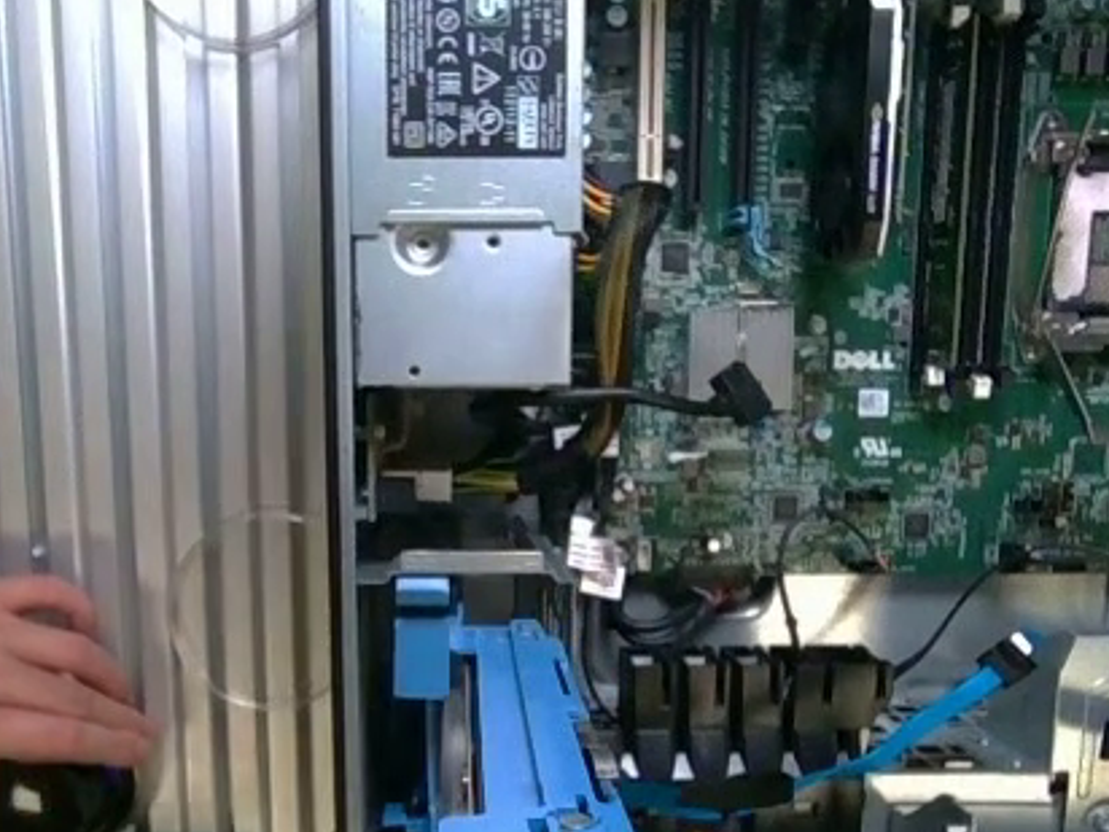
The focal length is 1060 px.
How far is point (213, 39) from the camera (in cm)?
45.4
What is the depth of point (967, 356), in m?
0.44
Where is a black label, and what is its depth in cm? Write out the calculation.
Pixel: (477, 12)
Endpoints: (388, 35), (566, 35)
Apparent span = 566 - 388 = 178 px
True span ≈ 4.9 cm
Distance from the camera = focal length × true span / apparent span = 1060 × 4.9 / 178 = 29.2 cm
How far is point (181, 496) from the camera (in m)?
0.49
